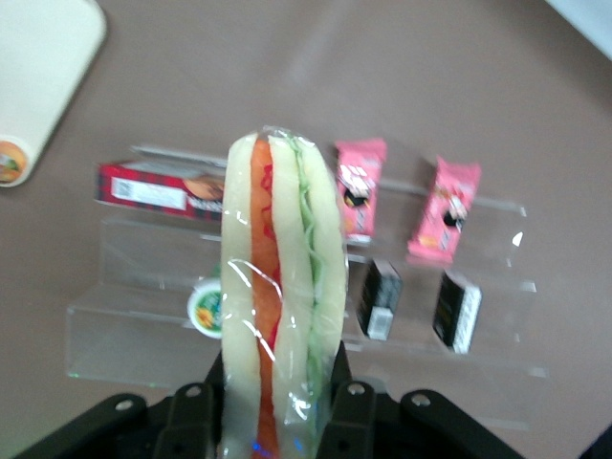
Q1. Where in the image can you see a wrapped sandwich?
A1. <283, 297>

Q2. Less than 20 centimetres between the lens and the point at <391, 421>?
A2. yes

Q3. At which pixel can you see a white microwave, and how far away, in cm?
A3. There isn't a white microwave in this view.

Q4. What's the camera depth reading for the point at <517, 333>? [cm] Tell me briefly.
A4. Roughly 55.9 centimetres.

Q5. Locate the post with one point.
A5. I can't tell, because I don't see any post.

